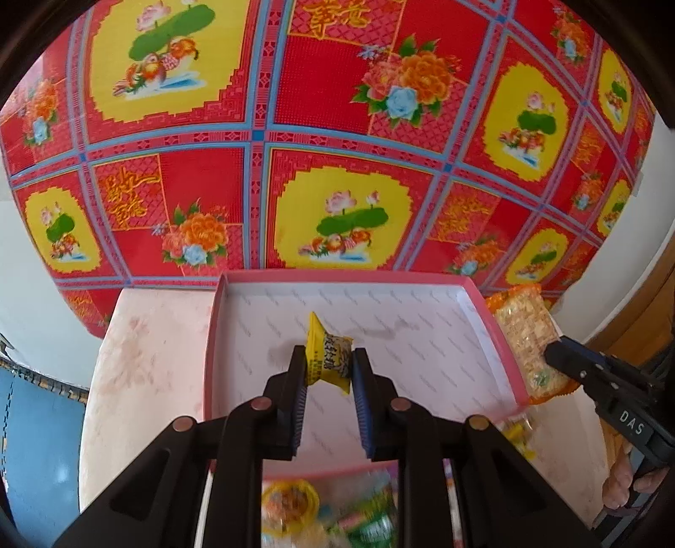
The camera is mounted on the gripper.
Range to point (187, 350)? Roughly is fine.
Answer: 20 cm
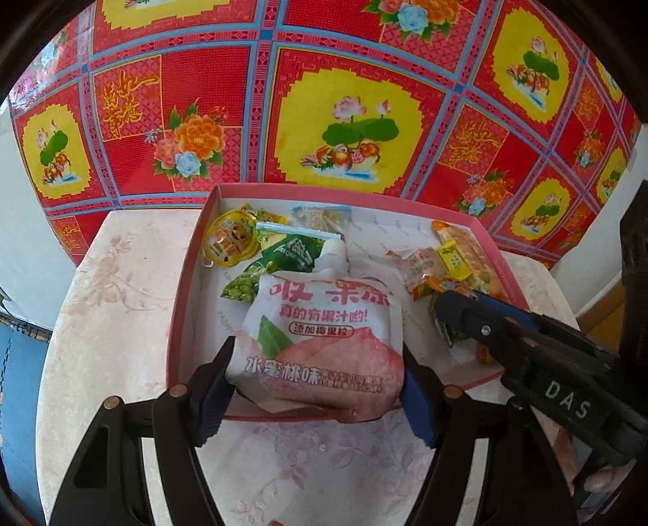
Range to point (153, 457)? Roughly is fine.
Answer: 9 cm
